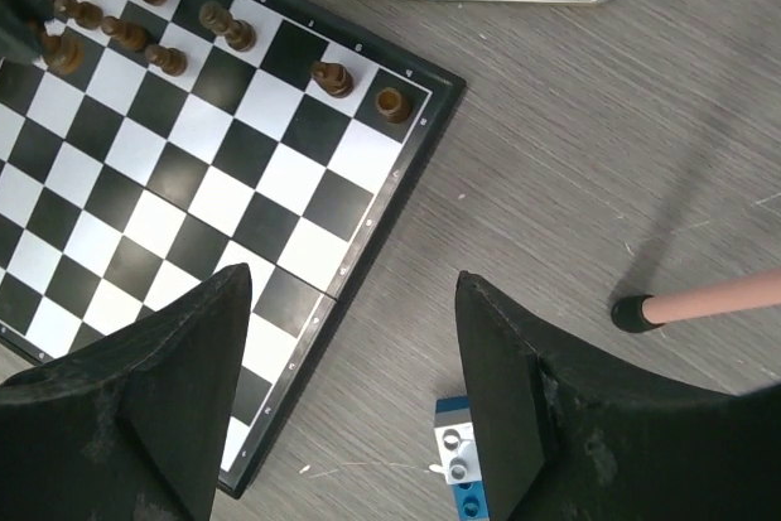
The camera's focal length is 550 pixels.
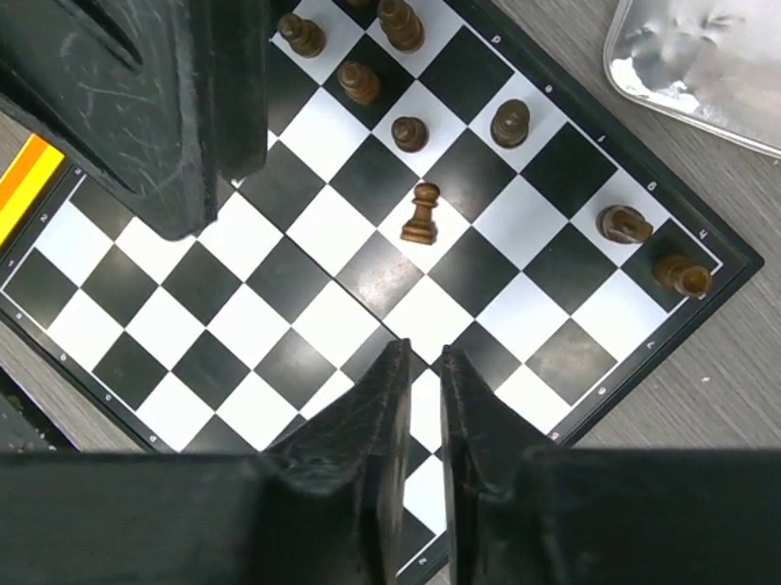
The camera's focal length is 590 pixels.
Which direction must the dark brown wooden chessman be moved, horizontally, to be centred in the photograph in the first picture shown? right
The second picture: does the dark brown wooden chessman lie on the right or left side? right
